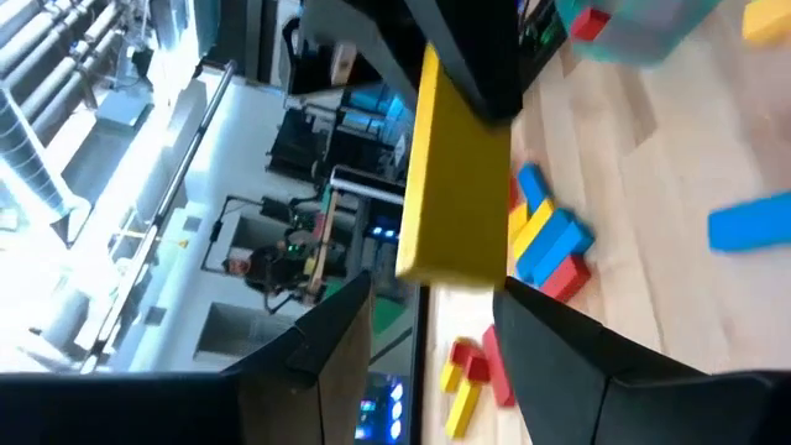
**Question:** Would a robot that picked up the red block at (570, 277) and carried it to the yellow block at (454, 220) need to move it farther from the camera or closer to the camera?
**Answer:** closer

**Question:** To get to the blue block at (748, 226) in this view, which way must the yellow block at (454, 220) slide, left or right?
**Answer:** right

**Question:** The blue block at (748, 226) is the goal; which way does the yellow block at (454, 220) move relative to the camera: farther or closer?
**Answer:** farther

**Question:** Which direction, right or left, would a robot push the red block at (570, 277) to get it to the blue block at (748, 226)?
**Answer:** right

